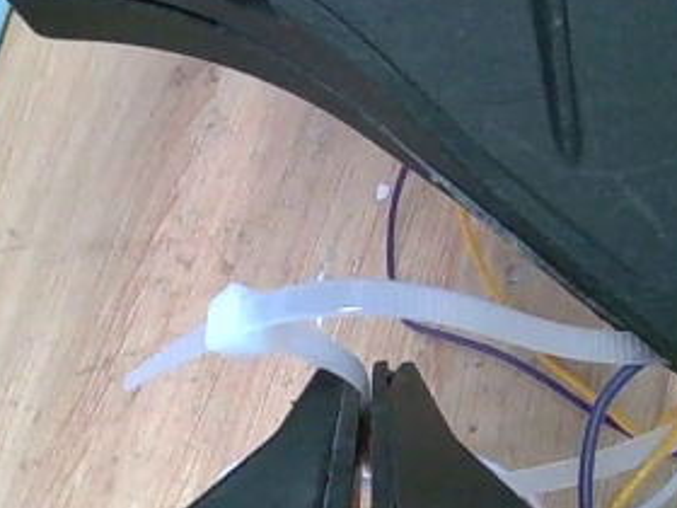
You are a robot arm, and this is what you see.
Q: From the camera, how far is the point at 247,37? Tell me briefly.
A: Roughly 13.7 centimeters.
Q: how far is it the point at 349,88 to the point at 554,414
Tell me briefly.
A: Best guess: 11.7 centimeters.
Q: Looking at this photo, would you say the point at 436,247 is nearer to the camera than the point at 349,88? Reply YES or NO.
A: NO.
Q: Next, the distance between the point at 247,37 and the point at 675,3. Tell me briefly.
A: About 5.9 centimeters apart.
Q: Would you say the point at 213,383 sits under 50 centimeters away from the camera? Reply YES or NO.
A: YES.
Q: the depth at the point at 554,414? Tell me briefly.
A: About 21.6 centimeters.
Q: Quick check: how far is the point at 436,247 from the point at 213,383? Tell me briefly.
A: approx 8.4 centimeters
